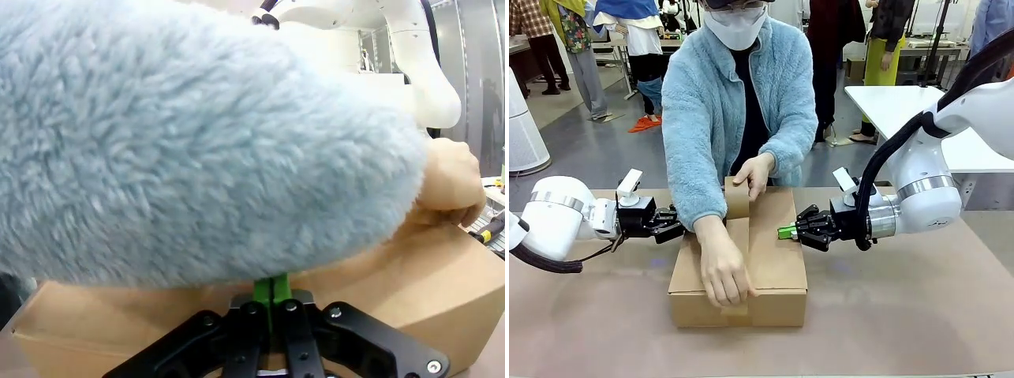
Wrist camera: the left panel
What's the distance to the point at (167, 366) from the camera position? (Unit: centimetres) 7.2 cm
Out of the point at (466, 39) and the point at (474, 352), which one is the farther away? the point at (466, 39)
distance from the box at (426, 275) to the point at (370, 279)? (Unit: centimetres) 4.0 cm
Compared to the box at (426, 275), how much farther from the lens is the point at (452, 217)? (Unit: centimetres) 6.6 cm
